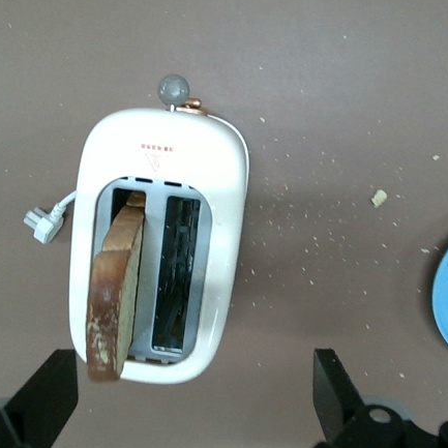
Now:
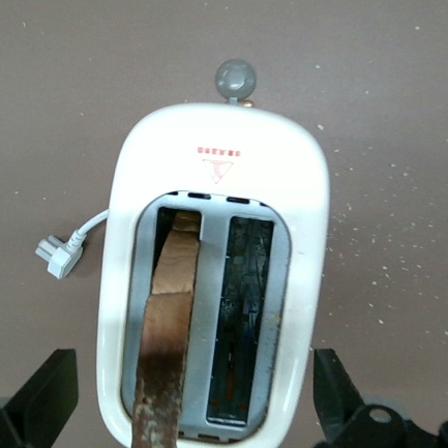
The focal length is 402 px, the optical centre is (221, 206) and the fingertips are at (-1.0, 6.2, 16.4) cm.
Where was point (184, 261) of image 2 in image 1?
[128, 228]
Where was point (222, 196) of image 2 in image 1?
[161, 180]
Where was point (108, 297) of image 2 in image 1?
[76, 256]
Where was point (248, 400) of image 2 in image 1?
[183, 334]
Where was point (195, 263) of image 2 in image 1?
[136, 230]
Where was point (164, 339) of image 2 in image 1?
[106, 280]
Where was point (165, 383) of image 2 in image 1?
[106, 309]
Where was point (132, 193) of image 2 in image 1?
[93, 178]
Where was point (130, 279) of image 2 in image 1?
[93, 242]
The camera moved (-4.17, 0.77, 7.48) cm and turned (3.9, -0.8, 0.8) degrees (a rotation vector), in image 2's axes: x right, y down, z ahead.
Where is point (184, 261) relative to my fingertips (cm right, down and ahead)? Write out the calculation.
Same point in image 1: (128, 228)
Lens distortion: small
Without the rotation = (128, 228) rotated by (-3.9, 0.8, -0.8) degrees = (134, 257)
Shift in x = 134 - 184 = -50 px
Pixels from centre = 134 - 221 = -87 px
Depth = (focal length * move right - pixels from centre * move ahead) / shift = (402 * (-4.17) - (-87) * 7.48) / (-50) = (-1676.34 - (-650.76)) / (-50) = -1025.58 / (-50) = 20.5 cm
Right of the camera = (x - centre x) * depth / focal length = (184 - 221) * 20.5 / 402 = -1.9 cm
Down from the camera = (y - centre y) * depth / focal length = (261 - 206) * 20.5 / 402 = 2.8 cm
From the fingertips = (right, down, depth) - fingertips = (-1.9, 2.8, 20.5) - (-1.0, 6.2, 16.4) = (-0.9, -3.4, 4.1) cm
Between the fingers? no
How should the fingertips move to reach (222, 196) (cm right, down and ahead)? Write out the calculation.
Same point in image 1: (161, 180)
Lens distortion: small
Without the rotation = (161, 180) rotated by (-3.9, 0.8, -0.8) degrees = (167, 208)
Shift in x = 167 - 222 = -55 px
Pixels from centre = 167 - 221 = -54 px
Depth = (focal length * move right - pixels from centre * move ahead) / shift = (402 * (-4.17) - (-54) * 7.48) / (-55) = (-1676.34 - (-403.92)) / (-55) = -1272.42 / (-55) = 23.1 cm
Right of the camera = (x - centre x) * depth / focal length = (222 - 221) * 23.1 / 402 = 0.1 cm
Down from the camera = (y - centre y) * depth / focal length = (196 - 206) * 23.1 / 402 = -0.6 cm
From the fingertips = (right, down, depth) - fingertips = (0.1, -0.6, 23.1) - (-1.0, 6.2, 16.4) = (1.1, -6.8, 6.7) cm
Between the fingers? no
